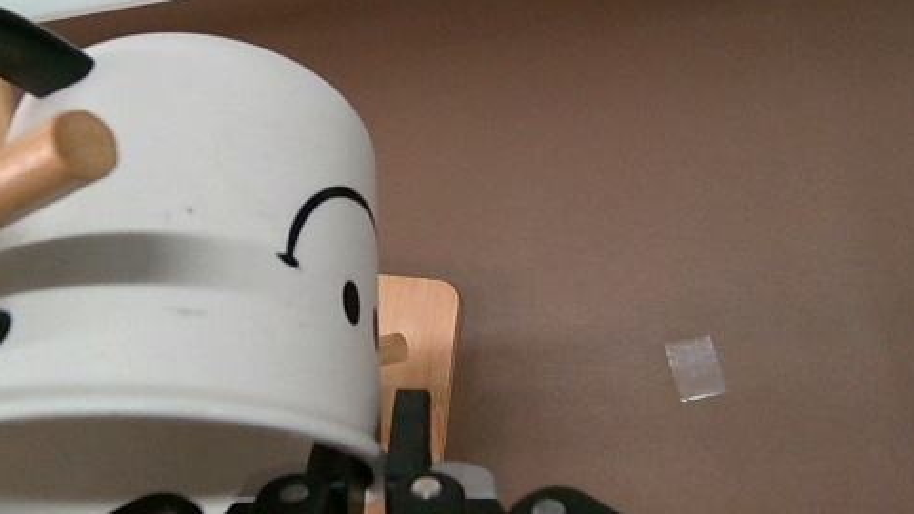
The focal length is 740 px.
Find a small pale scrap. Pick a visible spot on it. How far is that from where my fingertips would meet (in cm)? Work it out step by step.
Where the fingertips would meet: at (380, 435), depth: about 16.4 cm
Small pale scrap: at (694, 356), depth: about 38.2 cm
Forward = object depth - fingertip depth = 38.2 - 16.4 = 21.8 cm
Right of the fingertips: about 14.9 cm
Down from the fingertips: about 4.2 cm
Distance = sqrt(forward^2 + right^2 + down^2) = sqrt(21.8^2 + 14.9^2 + 4.2^2) = 26.7 cm
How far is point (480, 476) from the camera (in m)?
0.131
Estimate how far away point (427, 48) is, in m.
0.481
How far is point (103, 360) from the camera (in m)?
0.102
